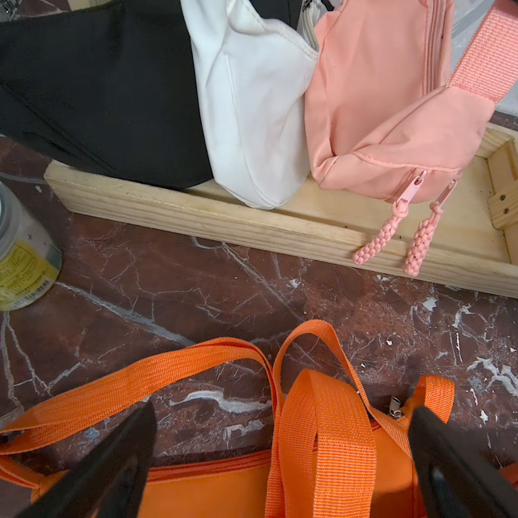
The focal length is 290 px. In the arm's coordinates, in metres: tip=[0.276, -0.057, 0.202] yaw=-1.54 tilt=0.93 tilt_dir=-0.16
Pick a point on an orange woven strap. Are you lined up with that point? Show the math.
Orange woven strap: pixel (328, 484)
Going straight down, the gripper lands at: (229, 409)
Gap right in the image ≈ 0.051 m
Gap up in the image ≈ -0.036 m
Image right, in the arm's axes = (cos(yaw), sin(yaw)) = (cos(-1.54), sin(-1.54)) = (0.031, -1.000)
Image up, in the arm's axes = (-sin(yaw), cos(yaw)) = (1.000, 0.031)
Move = gap right × image right + gap up × image up = 0.051 × (0.031, -1.000) + (-0.036) × (1.000, 0.031) = (-0.034, -0.052) m
New position = tip + move = (0.276, -0.057) + (-0.034, -0.052) = (0.242, -0.109) m
Length of the move = √((-0.034)² + (-0.052)²) = 0.062 m
Lined up (within 0.02 m)? 0.062 ≥ 0.02, so no
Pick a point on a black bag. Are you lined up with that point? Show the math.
Black bag: pixel (80, 81)
Going straight down, the gripper lands at: (229, 409)
Gap right in the image ≈ -0.141 m
Gap up in the image ≈ 0.217 m
Image right, in the arm's axes = (cos(yaw), sin(yaw)) = (cos(-1.54), sin(-1.54)) = (0.031, -1.000)
Image up, in the arm's axes = (-sin(yaw), cos(yaw)) = (1.000, 0.031)
Move = gap right × image right + gap up × image up = -0.141 × (0.031, -1.000) + 0.217 × (1.000, 0.031) = (0.213, 0.148) m
New position = tip + move = (0.276, -0.057) + (0.213, 0.148) = (0.489, 0.091) m
Length of the move = √(0.213² + 0.148²) = 0.259 m
Lined up (within 0.02 m)? 0.259 ≥ 0.02, so no
